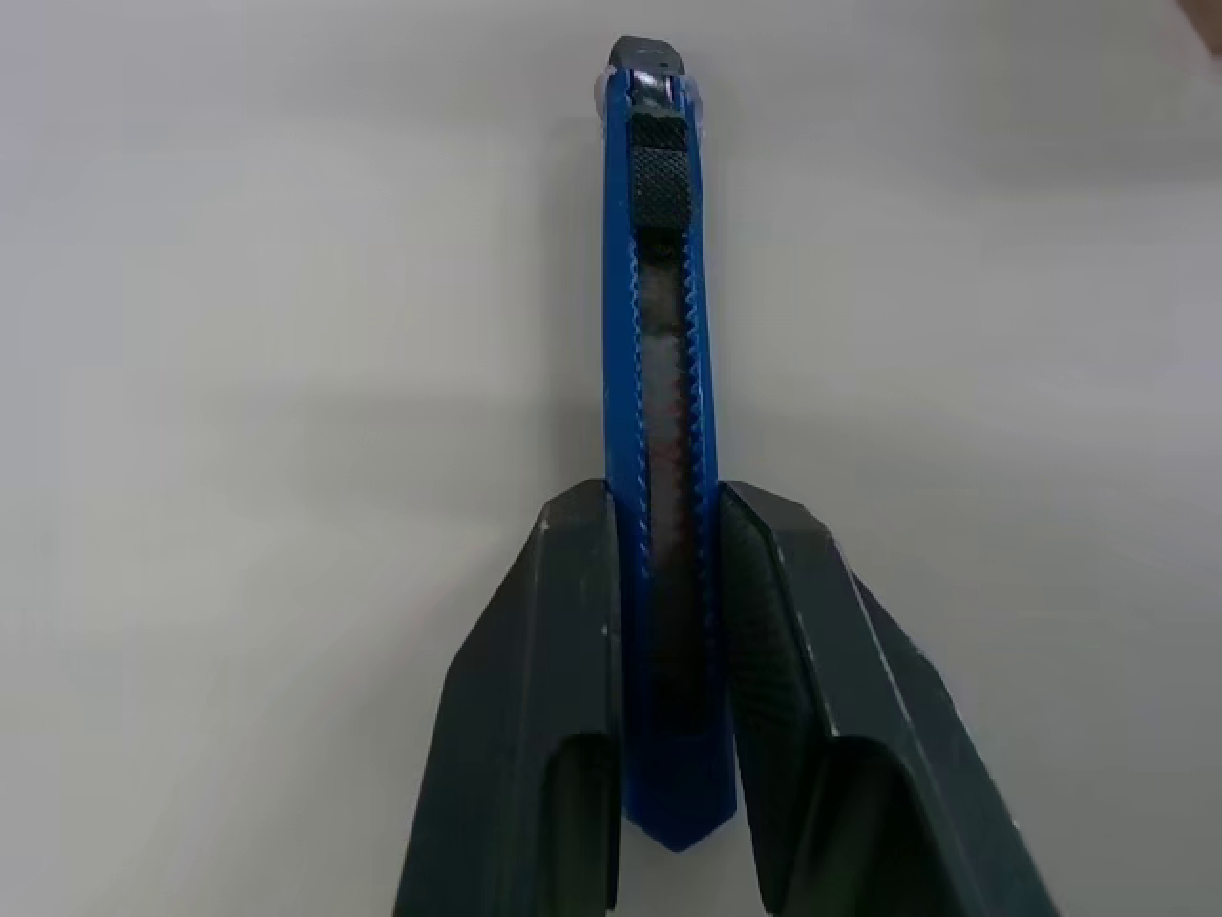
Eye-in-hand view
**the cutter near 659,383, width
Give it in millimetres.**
roughly 14 millimetres

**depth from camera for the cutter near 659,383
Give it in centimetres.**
roughly 9.8 centimetres

